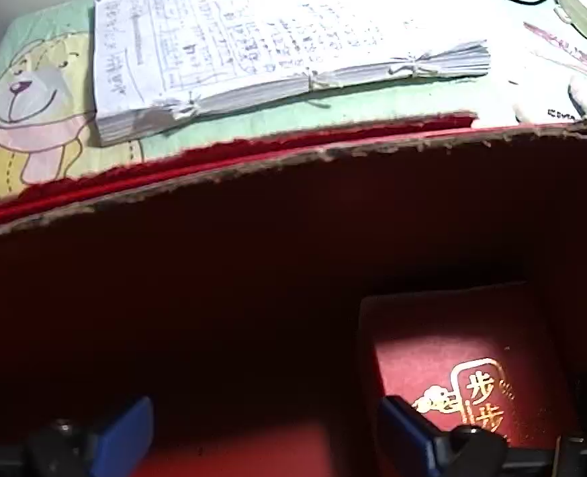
the camera and the red envelope at (x=469, y=365) less than 0.3 m apart? Return a boolean.
true
the camera and the red cardboard box at (x=187, y=211) less than 0.26 m apart? Return a boolean.
true
the camera and the surface at (x=369, y=226) less than 0.3 m apart? Return a boolean.
true
